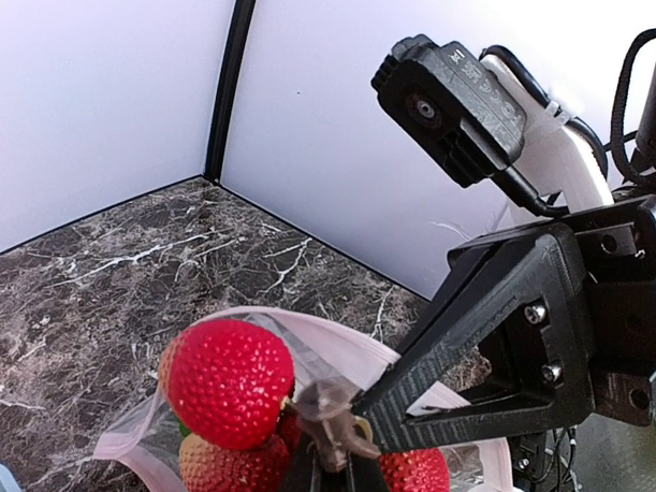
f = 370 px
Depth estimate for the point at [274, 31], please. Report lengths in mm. 639 millimetres
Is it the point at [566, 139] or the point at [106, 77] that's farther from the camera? The point at [106, 77]
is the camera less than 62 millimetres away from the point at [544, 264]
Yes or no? No
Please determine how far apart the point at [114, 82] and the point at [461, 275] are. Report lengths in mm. 613 millimetres
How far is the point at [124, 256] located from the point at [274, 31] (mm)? 504 millimetres
